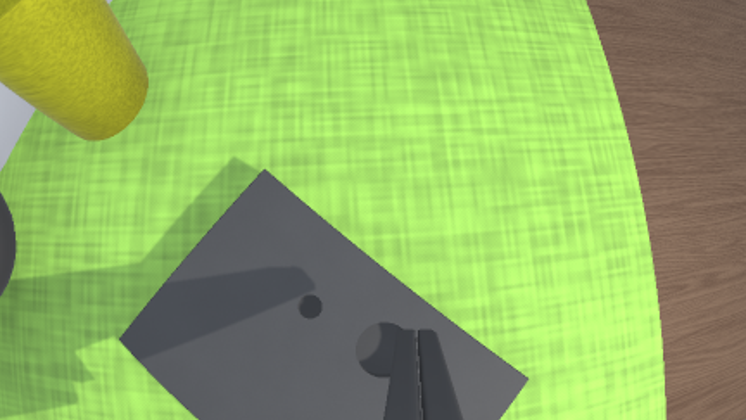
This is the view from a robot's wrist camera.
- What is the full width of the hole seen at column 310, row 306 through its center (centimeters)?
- 0.9 cm.
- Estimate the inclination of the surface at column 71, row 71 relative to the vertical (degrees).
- 2 deg.
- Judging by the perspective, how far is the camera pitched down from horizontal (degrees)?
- 77 deg.
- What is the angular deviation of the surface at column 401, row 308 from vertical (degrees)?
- 90 deg.
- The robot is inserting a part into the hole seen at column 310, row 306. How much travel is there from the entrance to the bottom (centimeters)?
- 0.6 cm.
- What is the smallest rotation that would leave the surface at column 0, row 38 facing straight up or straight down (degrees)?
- 90 deg.
